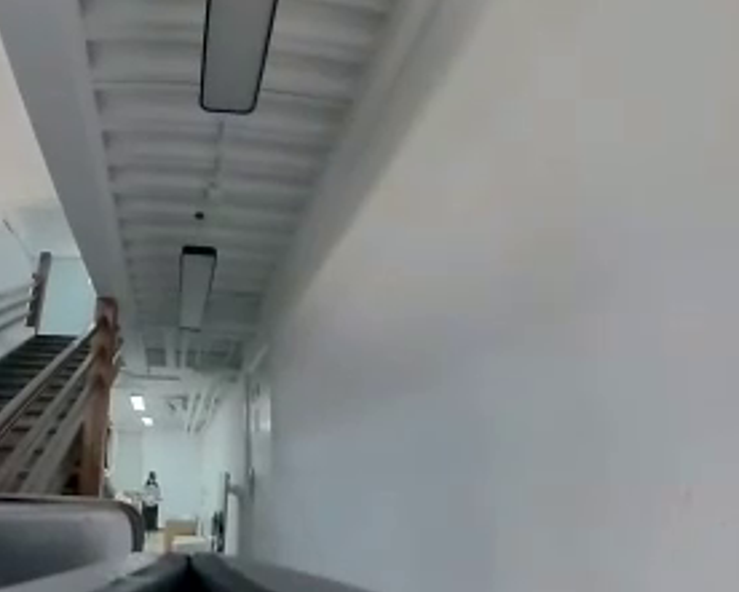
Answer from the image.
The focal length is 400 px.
**what is distance of the spot at (416, 95) to the camera**
1.4 m

**checking depth order, the spot at (255, 515) or the spot at (485, 314) nearer the camera?**
The spot at (485, 314)

**camera to the spot at (327, 242) distance pls**
2.2 m

**I want to know how far the spot at (306, 20) is from the camera.**
1.6 m

